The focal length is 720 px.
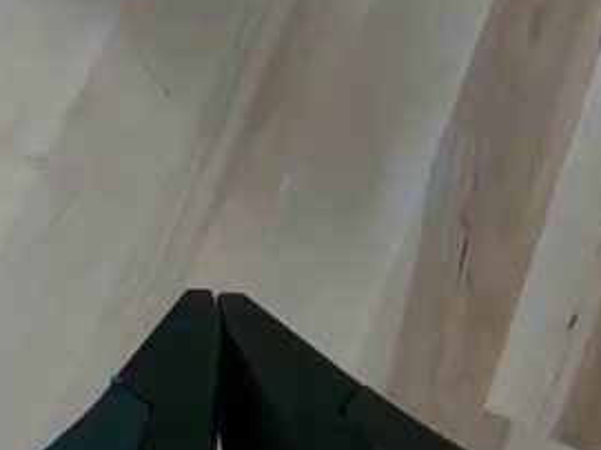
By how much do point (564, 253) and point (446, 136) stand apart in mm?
58

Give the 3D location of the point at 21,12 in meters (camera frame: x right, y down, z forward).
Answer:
(-0.112, -0.086, 0.273)

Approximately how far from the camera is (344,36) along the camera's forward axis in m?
0.287

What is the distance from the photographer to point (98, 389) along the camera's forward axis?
240mm

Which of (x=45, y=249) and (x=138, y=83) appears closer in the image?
(x=45, y=249)

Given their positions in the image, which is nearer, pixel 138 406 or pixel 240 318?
pixel 138 406

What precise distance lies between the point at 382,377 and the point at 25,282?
129 millimetres

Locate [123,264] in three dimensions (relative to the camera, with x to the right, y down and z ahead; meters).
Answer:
(-0.064, 0.014, 0.253)

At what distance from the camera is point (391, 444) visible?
66mm

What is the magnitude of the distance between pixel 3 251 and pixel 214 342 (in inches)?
7.44

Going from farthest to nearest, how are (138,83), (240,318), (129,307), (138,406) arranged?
(138,83), (129,307), (240,318), (138,406)

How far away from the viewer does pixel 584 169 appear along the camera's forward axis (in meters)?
0.285

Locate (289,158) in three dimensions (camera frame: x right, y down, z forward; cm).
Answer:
(-0.5, -2.5, 27.1)

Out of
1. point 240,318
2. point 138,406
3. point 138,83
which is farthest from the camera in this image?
point 138,83

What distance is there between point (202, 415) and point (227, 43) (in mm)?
231

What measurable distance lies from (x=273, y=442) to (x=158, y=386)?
0.013 metres

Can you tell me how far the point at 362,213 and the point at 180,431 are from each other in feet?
0.685

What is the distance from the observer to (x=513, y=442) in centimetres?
25.5

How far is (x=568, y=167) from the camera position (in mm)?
284

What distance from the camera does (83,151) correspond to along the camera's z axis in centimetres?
26.1

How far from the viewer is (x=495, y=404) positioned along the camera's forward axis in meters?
0.258

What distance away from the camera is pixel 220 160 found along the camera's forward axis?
0.268 meters

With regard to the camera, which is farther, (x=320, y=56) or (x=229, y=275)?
(x=320, y=56)
